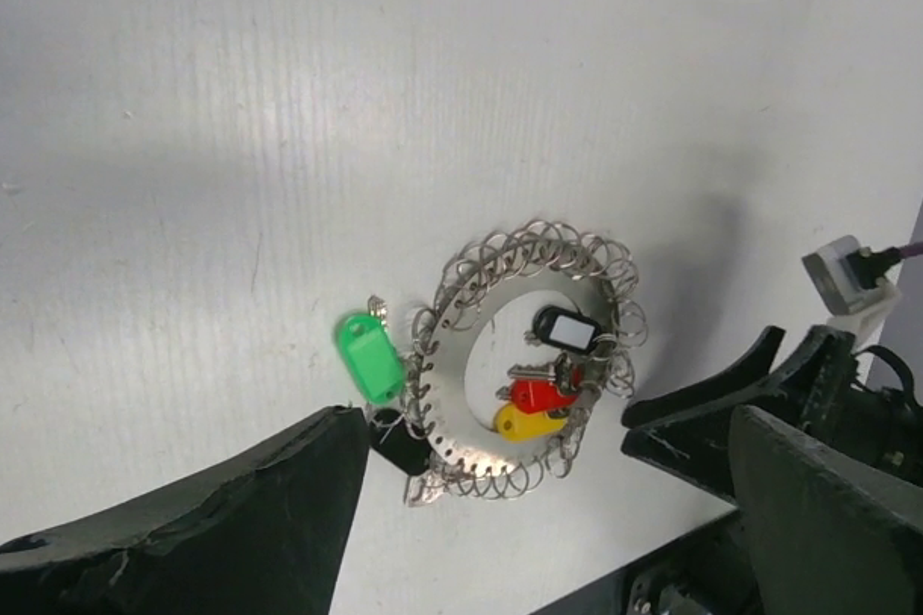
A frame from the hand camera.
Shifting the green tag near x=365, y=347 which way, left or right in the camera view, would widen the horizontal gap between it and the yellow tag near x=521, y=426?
left
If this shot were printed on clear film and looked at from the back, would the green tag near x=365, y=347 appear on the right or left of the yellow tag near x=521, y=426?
right
